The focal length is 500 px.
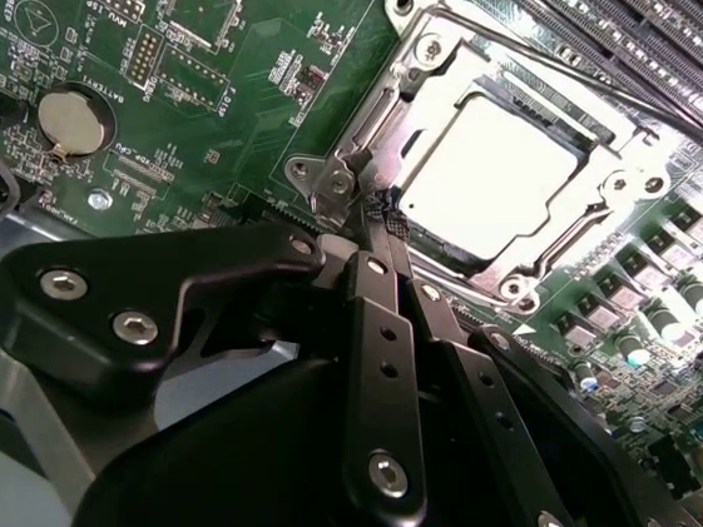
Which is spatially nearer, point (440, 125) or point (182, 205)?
point (440, 125)

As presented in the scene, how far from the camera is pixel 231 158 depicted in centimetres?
15.6

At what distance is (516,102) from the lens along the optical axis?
140mm

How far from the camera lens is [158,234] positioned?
9.1 cm

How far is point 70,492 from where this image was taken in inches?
2.48

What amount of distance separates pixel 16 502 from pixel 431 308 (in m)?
0.267

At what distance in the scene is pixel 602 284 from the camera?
0.574 ft

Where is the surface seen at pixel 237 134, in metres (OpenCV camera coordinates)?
(-0.035, -0.040, 0.152)

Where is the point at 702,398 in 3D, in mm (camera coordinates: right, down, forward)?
(142, 55, 204)

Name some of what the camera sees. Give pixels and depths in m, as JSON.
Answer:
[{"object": "round silver coin battery", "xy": [70, 120], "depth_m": 0.145}, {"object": "small flat silver-grey cpu", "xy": [496, 168], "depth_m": 0.145}, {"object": "thin steel locking lever", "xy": [525, 56], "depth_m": 0.134}, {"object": "thin silver metal cpu cover", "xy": [613, 194], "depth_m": 0.151}]

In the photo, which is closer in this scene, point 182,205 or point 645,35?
point 645,35

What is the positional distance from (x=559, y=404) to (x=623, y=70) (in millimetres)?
92

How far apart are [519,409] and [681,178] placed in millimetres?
99

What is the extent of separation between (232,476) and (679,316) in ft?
0.575

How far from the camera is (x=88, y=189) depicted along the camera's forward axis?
0.164 metres

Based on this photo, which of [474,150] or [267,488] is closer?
[267,488]

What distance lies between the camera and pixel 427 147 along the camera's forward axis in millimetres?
144

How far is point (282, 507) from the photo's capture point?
6.2cm
